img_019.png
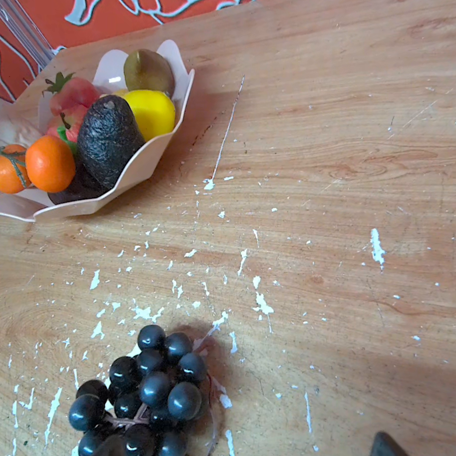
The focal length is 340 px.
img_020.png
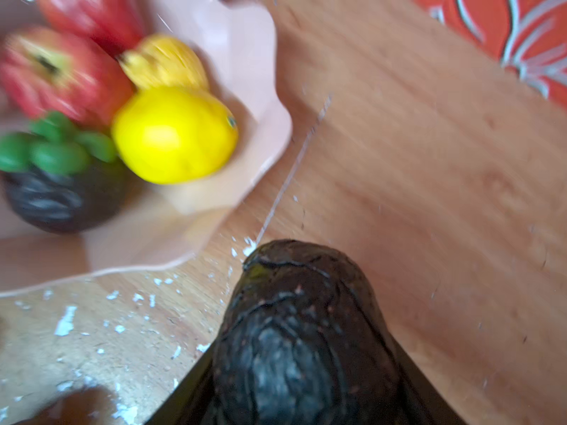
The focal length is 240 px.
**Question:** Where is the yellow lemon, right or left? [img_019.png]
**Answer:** left

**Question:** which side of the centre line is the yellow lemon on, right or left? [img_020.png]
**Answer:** left

